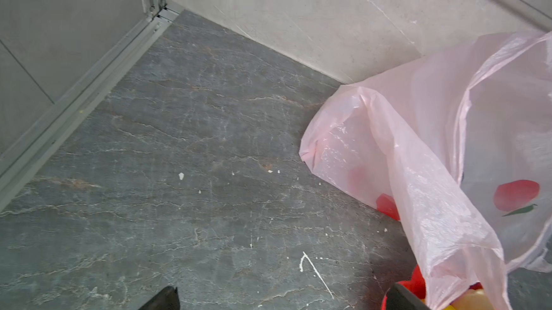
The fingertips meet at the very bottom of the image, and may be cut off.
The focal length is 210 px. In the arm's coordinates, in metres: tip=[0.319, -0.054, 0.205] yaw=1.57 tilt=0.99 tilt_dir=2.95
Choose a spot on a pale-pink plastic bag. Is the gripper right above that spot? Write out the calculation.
Pale-pink plastic bag: pixel (391, 149)
Where the gripper would land: (238, 303)
Offset right in the picture: about 0.142 m
Offset up in the picture: about 0.138 m
Picture right, in the arm's axes = (cos(yaw), sin(yaw)) = (cos(1.57), sin(1.57)) = (0.001, 1.000)
Picture up, in the arm's axes = (-sin(yaw), cos(yaw)) = (-1.000, 0.001)
Move = offset right * picture right + offset up * picture up = 0.142 * (0.001, 1.000) + 0.138 * (-1.000, 0.001) = (-0.138, 0.142) m
New position = tip + move = (0.319, -0.054) + (-0.138, 0.142) = (0.181, 0.088) m
Distance to move = sqrt((-0.138)^2 + 0.142^2) = 0.198 m
Lined up (within 0.02 m)? 0.198 >= 0.02, so no
